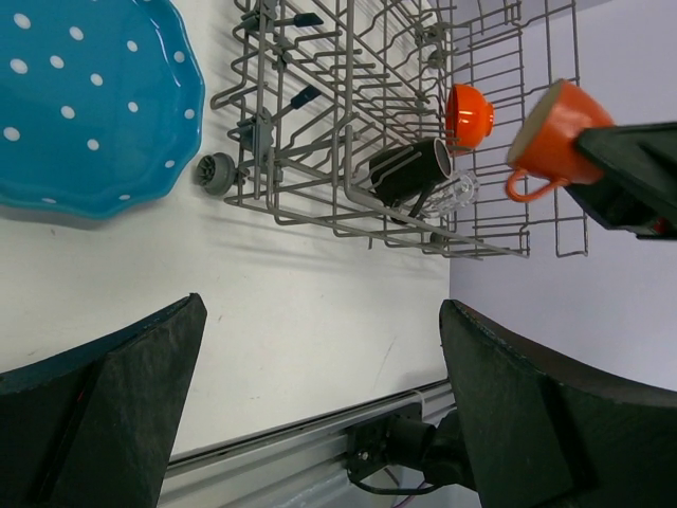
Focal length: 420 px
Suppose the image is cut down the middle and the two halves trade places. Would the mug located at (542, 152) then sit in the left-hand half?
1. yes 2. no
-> 1.
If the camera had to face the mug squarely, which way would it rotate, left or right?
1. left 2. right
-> 2.
